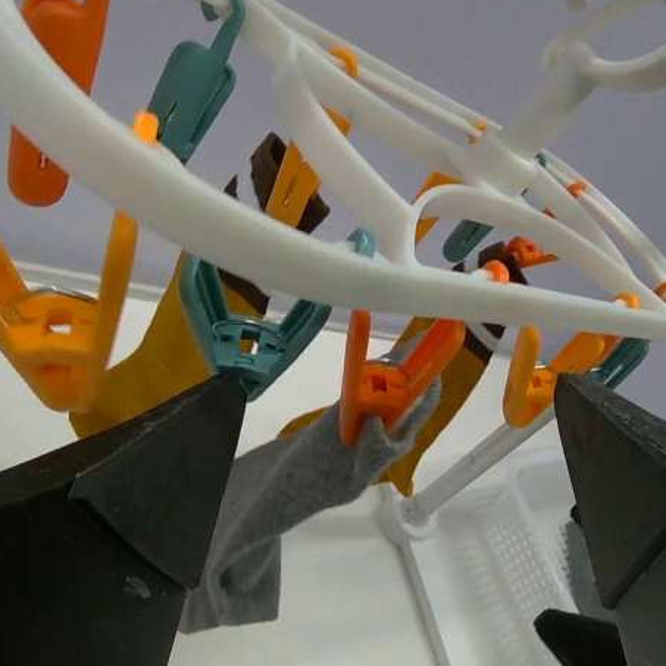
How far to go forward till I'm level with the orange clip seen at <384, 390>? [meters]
The axial distance from the jaws to the orange clip seen at <384, 390> is 0.013m.
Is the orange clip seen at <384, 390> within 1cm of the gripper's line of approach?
no
